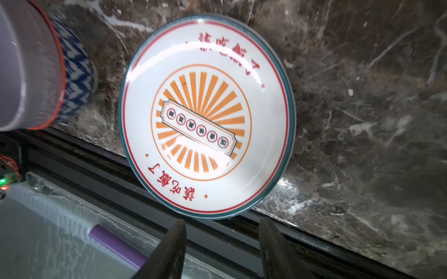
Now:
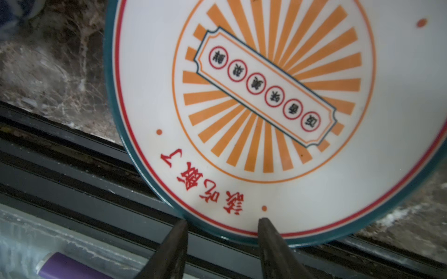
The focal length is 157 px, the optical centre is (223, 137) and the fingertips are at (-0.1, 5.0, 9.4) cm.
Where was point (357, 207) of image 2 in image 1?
[253, 192]
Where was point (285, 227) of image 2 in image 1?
[215, 209]
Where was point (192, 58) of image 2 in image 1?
[159, 115]
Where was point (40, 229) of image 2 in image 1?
[90, 209]
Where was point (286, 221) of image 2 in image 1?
[217, 203]
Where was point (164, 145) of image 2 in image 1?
[149, 162]
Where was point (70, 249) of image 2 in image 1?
[105, 222]
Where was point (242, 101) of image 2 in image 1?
[185, 134]
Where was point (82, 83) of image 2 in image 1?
[112, 126]
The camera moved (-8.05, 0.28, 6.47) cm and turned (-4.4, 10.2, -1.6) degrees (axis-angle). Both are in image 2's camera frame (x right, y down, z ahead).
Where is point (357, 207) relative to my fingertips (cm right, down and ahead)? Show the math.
Same point in image 1: (253, 192)
Lens distortion: small
Without the rotation = (253, 192) rotated by (4.4, -10.2, 1.6) degrees = (223, 178)
Parallax in x = 223 - 357 = -134 px
Pixels from centre = 223 - 223 = 0 px
Depth = (focal length * move right - pixels from centre * move ahead) / parallax = (157 * (-8.05) - 0 * 6.47) / (-134) = (-1263.85 - 0) / (-134) = -1263.85 / (-134) = 9.4 cm
Right of the camera ~ 8.0 cm
Down from the camera ~ 3.9 cm
Offset = (right, down, depth) - fingertips = (8.0, 3.9, 9.4) - (-0.1, 5.0, 9.4) = (8.1, -1.1, 0.0) cm
Between the fingers? no
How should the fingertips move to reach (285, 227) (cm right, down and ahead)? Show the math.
Same point in image 1: (215, 209)
Lens distortion: small
Without the rotation = (215, 209) rotated by (4.4, -10.2, 1.6) degrees = (185, 196)
Parallax in x = 185 - 285 = -100 px
Pixels from centre = 185 - 223 = -38 px
Depth = (focal length * move right - pixels from centre * move ahead) / parallax = (157 * (-8.05) - (-38) * 6.47) / (-100) = (-1263.85 - (-245.86)) / (-100) = -1017.99 / (-100) = 10.2 cm
Right of the camera ~ 4.0 cm
Down from the camera ~ 5.5 cm
Offset = (right, down, depth) - fingertips = (4.0, 5.5, 10.2) - (-0.1, 5.0, 9.4) = (4.1, 0.5, 0.8) cm
Between the fingers? maybe
